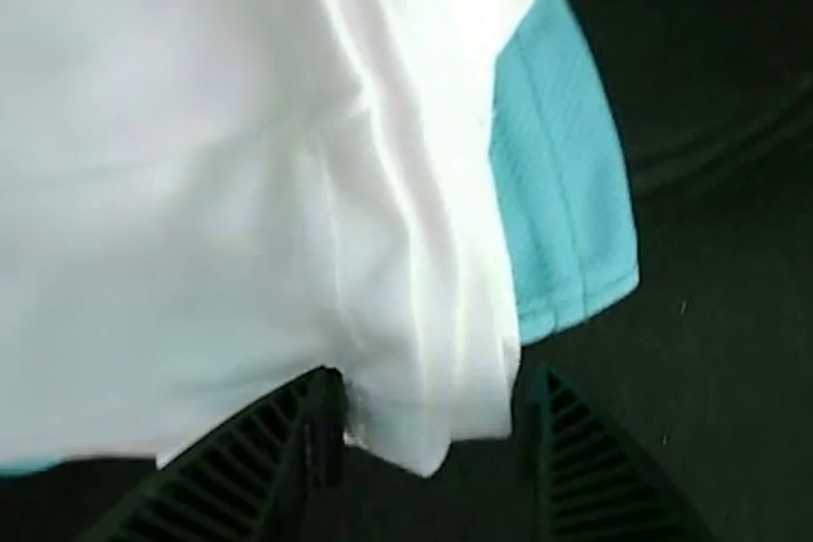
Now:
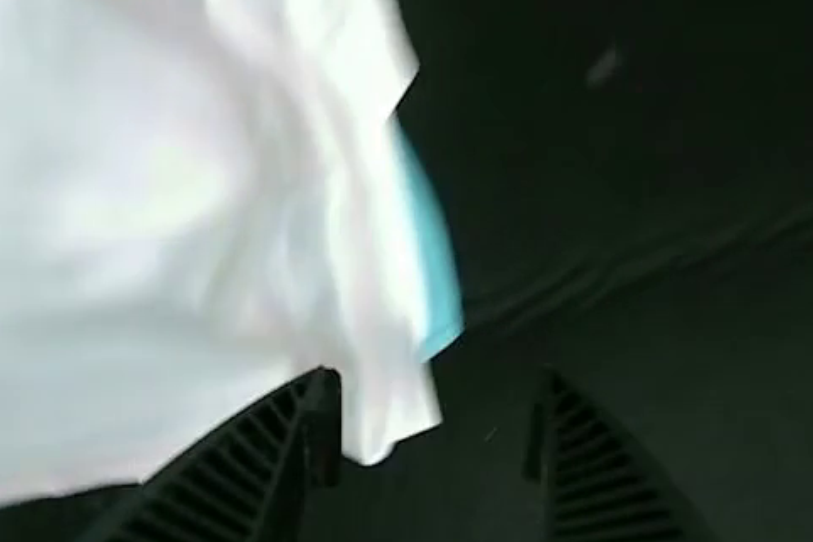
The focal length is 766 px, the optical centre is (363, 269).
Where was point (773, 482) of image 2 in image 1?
out of view
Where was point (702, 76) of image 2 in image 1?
out of view
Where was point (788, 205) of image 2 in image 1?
out of view
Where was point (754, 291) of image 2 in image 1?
out of view
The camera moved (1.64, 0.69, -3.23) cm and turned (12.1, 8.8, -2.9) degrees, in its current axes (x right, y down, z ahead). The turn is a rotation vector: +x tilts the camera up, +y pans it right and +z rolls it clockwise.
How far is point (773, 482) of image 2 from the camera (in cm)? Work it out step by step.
Same point in image 1: out of view, so can't triangulate
Depth ≈ 27.6 cm
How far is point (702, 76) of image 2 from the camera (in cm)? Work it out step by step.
Same point in image 1: out of view, so can't triangulate
Depth ≈ 28.2 cm
